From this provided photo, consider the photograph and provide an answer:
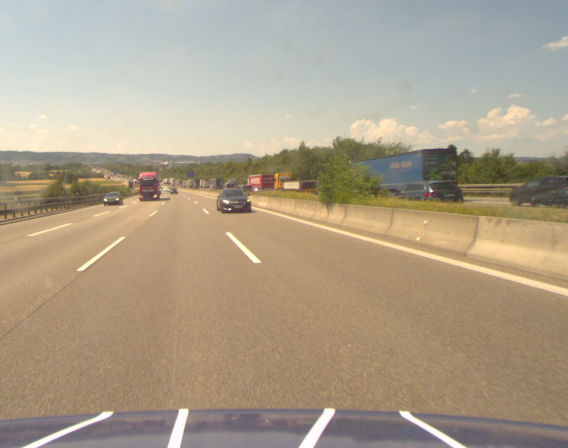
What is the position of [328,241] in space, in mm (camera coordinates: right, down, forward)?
(1119, 474, 13280)

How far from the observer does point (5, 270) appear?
28.1 ft

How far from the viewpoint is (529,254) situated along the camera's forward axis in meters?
8.36

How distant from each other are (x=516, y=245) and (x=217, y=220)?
564 inches

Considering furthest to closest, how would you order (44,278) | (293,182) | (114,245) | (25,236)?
1. (293,182)
2. (25,236)
3. (114,245)
4. (44,278)

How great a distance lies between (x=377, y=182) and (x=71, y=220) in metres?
16.5

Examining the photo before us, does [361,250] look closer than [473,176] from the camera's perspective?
Yes

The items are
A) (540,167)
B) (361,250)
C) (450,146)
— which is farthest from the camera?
(540,167)

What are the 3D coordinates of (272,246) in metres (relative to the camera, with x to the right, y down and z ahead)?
(-0.43, 0.61, 12.01)

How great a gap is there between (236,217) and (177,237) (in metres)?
8.20

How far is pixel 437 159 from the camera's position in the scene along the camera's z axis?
114ft

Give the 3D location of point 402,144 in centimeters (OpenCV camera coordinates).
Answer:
(1788, -1305, 7521)

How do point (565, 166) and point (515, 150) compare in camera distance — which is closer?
point (565, 166)

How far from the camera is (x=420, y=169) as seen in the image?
35238mm

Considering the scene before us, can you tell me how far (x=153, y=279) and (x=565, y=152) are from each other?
39831mm

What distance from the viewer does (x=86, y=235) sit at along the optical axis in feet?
51.1

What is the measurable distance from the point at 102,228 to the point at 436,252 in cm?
1362

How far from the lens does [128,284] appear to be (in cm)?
737

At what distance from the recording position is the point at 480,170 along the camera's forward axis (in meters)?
47.4

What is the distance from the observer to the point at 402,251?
11284mm

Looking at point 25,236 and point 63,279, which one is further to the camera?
point 25,236

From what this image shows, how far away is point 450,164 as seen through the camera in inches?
1373

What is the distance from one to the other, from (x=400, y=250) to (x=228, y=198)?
743 inches
